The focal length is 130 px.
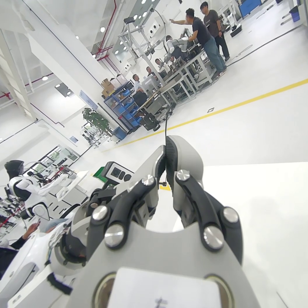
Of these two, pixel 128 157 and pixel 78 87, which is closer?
pixel 128 157

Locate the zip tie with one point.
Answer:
[166,128]

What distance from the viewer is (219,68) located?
314.2 centimetres

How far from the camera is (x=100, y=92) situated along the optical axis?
4.773 meters

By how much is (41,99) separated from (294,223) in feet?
27.044

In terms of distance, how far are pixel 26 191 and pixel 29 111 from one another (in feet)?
18.598

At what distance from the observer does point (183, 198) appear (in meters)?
0.087

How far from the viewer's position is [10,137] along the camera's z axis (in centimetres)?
567.9

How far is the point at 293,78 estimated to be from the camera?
1418 mm

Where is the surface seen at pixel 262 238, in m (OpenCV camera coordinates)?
(0.239, 0.184, 0.280)

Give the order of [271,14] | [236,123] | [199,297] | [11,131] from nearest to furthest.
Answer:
[199,297], [236,123], [271,14], [11,131]

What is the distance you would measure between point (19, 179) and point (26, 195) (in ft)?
0.801

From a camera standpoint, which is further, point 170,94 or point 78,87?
point 78,87

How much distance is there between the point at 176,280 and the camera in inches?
1.96

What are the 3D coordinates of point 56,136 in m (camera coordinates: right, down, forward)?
(-4.329, -0.823, 6.246)

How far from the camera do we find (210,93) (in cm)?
290.7

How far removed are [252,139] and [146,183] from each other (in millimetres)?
1637

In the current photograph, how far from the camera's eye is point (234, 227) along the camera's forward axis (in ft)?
0.212
